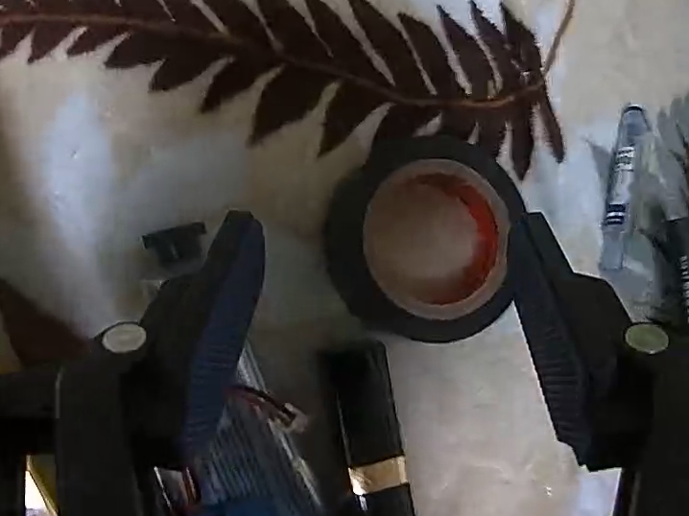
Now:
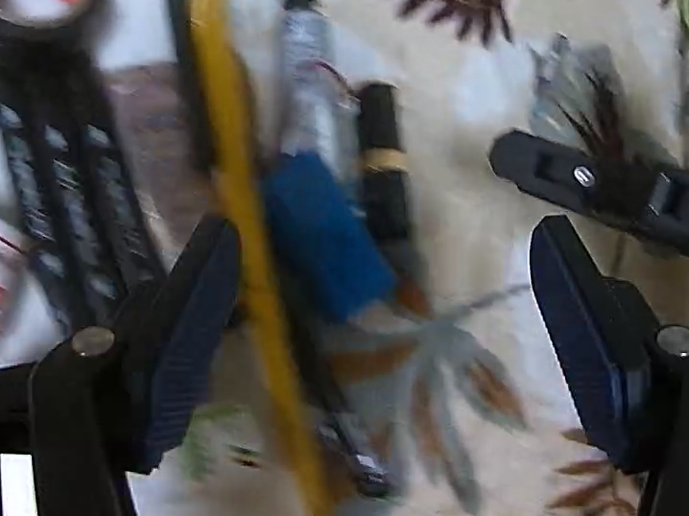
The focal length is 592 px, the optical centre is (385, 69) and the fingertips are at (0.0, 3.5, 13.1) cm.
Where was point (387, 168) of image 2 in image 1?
[382, 488]
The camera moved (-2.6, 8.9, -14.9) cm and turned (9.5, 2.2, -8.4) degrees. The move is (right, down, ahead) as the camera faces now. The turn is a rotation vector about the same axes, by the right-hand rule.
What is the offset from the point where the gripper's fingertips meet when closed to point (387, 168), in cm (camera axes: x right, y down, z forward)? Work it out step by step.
Same point in image 1: (382, 488)
Lens distortion: too large to triangulate
Estimated depth ≈ 25.9 cm
Right of the camera = (x − centre x) × depth ÷ focal length = (387 − 385) × 25.9 ÷ 592 = 0.1 cm
Down from the camera = (y − centre y) × depth ÷ focal length = (168 − 69) × 25.9 ÷ 592 = 4.3 cm
From the fingertips = (right, down, depth) − fingertips = (0.1, 4.3, 25.9) − (0.0, 3.5, 13.1) = (0.1, 0.8, 12.8) cm
Between the fingers? no
